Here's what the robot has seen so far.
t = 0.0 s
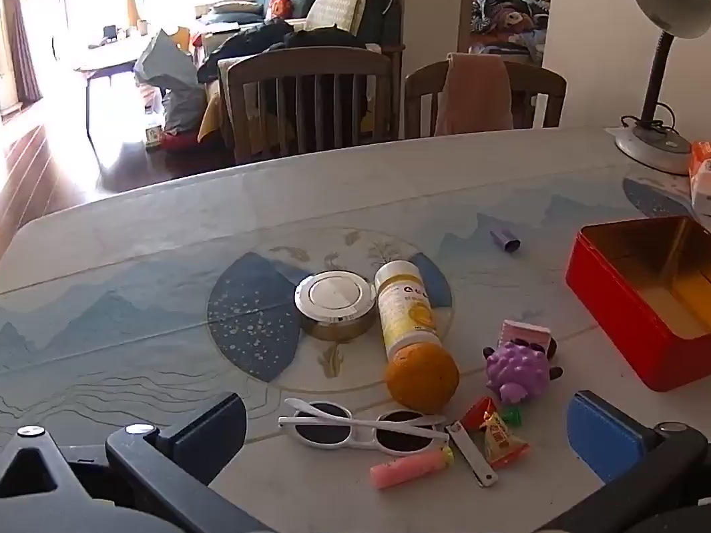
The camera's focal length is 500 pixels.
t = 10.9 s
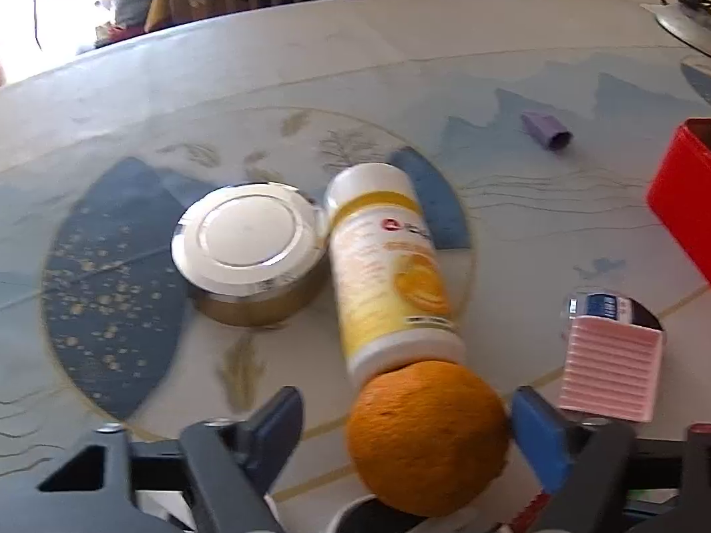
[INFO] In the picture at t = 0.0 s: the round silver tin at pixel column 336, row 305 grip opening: 7.0 centimeters.
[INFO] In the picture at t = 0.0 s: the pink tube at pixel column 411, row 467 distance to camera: 32.7 centimeters.
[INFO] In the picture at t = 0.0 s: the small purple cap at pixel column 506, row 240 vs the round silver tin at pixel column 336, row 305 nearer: The round silver tin.
